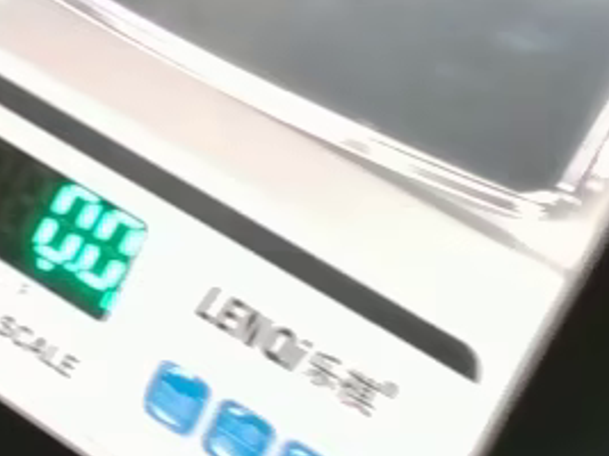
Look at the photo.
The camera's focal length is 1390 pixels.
Input: How far is the spot at (486,345) from where the picture was taken (centimetres)?
Output: 28.9 centimeters.
Input: Depth reading at the spot at (486,340) (centimetres)?
Output: 29.0 centimeters.
Input: What's the z-distance of the spot at (352,55) from the camera (centimetres)?
Output: 29.2 centimeters.
